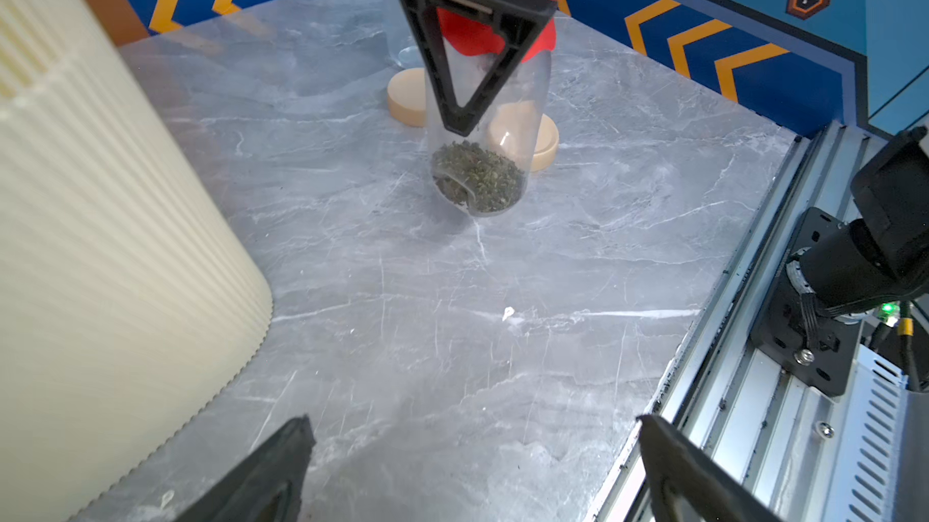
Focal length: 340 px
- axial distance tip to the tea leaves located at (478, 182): 171mm
